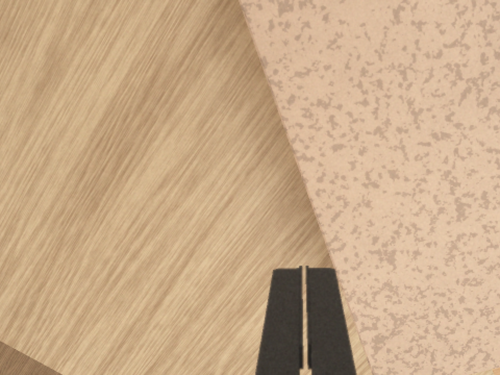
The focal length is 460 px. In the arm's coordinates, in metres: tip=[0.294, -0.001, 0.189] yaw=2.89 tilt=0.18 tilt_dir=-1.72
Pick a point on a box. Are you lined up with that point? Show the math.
Box: pixel (461, 169)
Going straight down, the gripper lands at: (307, 139)
Error right in the picture ≈ 0.052 m
Error up in the picture ≈ 0.009 m (measured in the arm's xy plane; from this camera angle, the point appears below the landing spot)
Picture right, in the arm's axes = (cos(yaw), sin(yaw)) = (cos(2.89), sin(2.89)) = (-0.969, 0.249)
Picture up, in the arm's axes = (-sin(yaw), cos(yaw)) = (-0.249, -0.969)
Move = error right × picture right + error up × picture up = 0.052 × (-0.969, 0.249) + 0.009 × (-0.249, -0.969) = (-0.053, 0.004) m
Target = tip + move = (0.294, -0.001) + (-0.053, 0.004) = (0.241, 0.003) m
Length of the move = √((-0.053)² + 0.004²) = 0.053 m
Lined up (within 0.02 m)? 0.053 ≥ 0.02, so no
